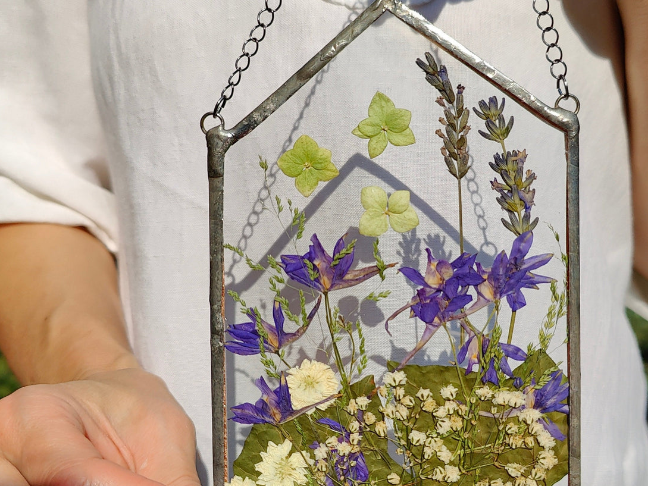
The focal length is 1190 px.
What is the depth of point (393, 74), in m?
0.436
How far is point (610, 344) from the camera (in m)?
0.495
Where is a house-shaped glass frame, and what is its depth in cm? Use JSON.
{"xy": [219, 287], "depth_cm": 43.0}
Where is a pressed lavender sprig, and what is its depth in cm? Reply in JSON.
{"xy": [451, 126], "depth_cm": 43.4}
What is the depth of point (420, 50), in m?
0.432
